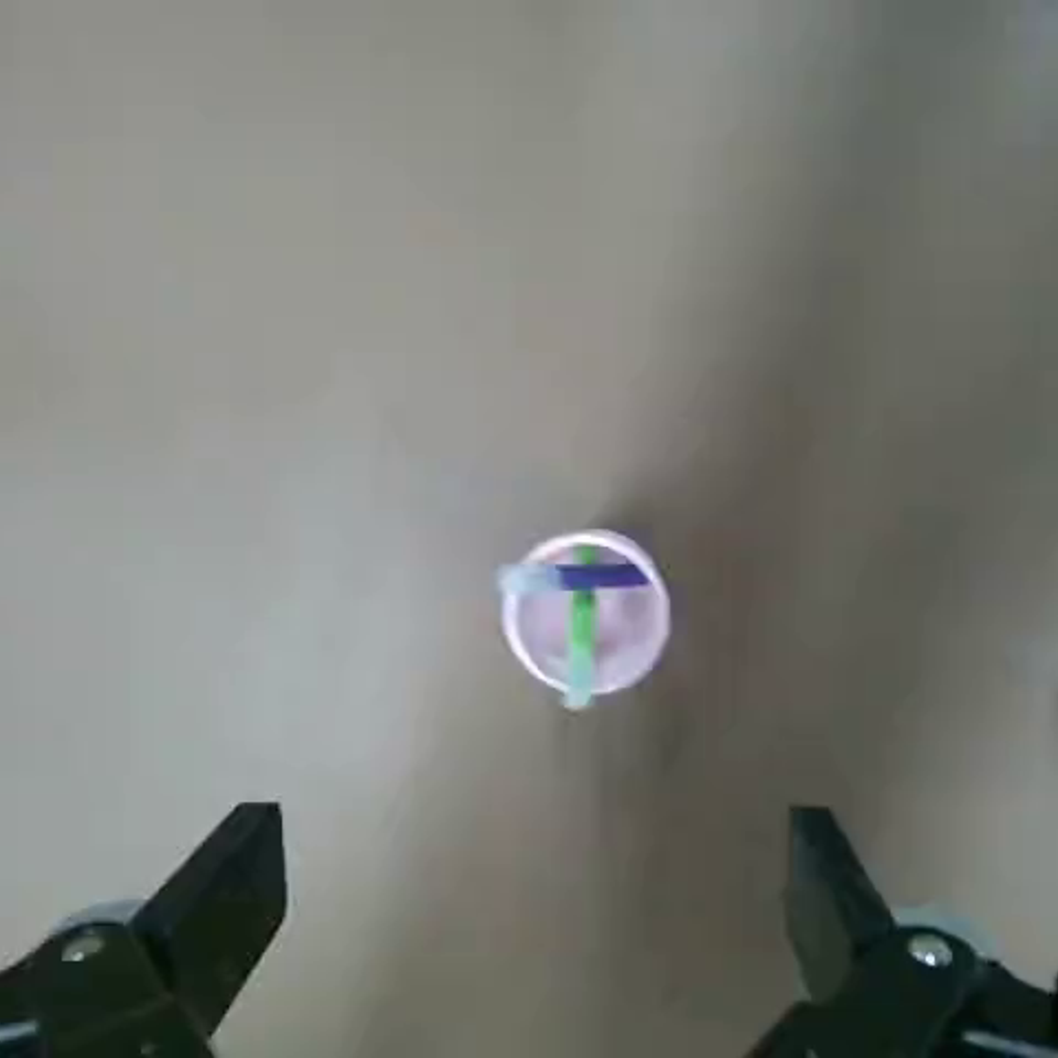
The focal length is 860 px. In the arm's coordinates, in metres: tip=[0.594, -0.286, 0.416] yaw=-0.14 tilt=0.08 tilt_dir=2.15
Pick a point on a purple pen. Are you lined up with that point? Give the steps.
Purple pen: at (600, 578)
Where the gripper would land: (614, 582)
Gap right in the picture ≈ -0.008 m
Gap up in the picture ≈ 0.003 m
Picture right, in the arm's axes = (cos(yaw), sin(yaw)) = (cos(-0.14), sin(-0.14)) = (0.990, -0.140)
Picture up, in the arm's axes = (-sin(yaw), cos(yaw)) = (0.140, 0.990)
Move = gap right · picture right + gap up · picture up = -0.008 · (0.990, -0.140) + 0.003 · (0.140, 0.990) = (-0.007, 0.004) m
Goal = tip + move = (0.594, -0.286) + (-0.007, 0.004) = (0.587, -0.282) m
Distance to move = √((-0.007)² + 0.004²) = 0.008 m
Lined up (within 0.02 m)? 0.008 < 0.02, so yes
